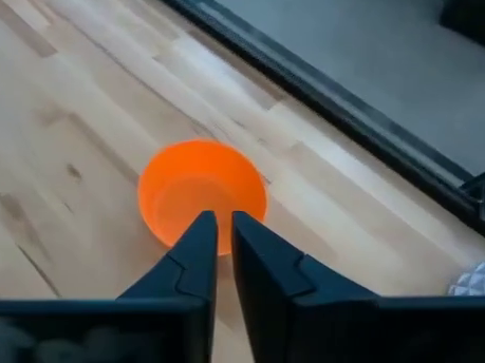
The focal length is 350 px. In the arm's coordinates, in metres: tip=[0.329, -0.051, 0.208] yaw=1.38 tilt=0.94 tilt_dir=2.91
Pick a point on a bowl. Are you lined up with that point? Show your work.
Bowl: pixel (202, 191)
Spot straight below the gripper: (195, 332)
Gap right in the picture ≈ 0.006 m
Gap up in the picture ≈ 0.137 m
Picture right, in the arm's axes = (cos(yaw), sin(yaw)) = (cos(1.38), sin(1.38)) = (0.190, 0.982)
Picture up, in the arm's axes = (-sin(yaw), cos(yaw)) = (-0.982, 0.190)
Move = gap right * picture right + gap up * picture up = 0.006 * (0.190, 0.982) + 0.137 * (-0.982, 0.190) = (-0.133, 0.032) m
New position = tip + move = (0.329, -0.051) + (-0.133, 0.032) = (0.196, -0.019) m
Distance to move = sqrt((-0.133)^2 + 0.032^2) = 0.137 m
Lined up (within 0.02 m)? 0.137 >= 0.02, so no
